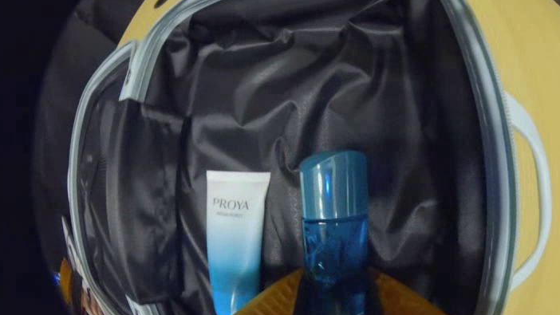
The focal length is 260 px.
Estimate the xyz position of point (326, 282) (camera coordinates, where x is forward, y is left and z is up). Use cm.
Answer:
(12.0, -2.2, -7.8)

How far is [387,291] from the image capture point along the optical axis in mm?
103

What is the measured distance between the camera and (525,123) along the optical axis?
13.2 centimetres

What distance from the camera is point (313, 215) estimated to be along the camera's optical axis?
12.9 cm

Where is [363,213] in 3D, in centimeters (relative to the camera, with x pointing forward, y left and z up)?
(12.7, -4.4, -3.5)

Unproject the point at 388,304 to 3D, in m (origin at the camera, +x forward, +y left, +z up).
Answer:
(0.091, -0.047, -0.079)

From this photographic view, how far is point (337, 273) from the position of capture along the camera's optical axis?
0.394 ft

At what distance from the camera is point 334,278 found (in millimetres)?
120

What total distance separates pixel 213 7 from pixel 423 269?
29.0 centimetres

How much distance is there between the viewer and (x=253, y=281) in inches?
6.29

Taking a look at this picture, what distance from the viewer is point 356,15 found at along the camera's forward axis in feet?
0.55

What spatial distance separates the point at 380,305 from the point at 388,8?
0.23 metres

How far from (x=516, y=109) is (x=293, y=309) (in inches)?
9.27

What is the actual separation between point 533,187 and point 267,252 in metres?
0.23

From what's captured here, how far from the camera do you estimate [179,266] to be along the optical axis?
19.8 centimetres

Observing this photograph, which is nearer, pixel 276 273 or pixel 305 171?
pixel 305 171

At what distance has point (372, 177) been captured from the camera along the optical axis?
0.15 meters

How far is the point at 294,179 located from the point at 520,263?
8.43 inches

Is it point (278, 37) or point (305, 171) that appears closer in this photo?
point (305, 171)

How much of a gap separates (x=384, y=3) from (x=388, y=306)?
0.23 m
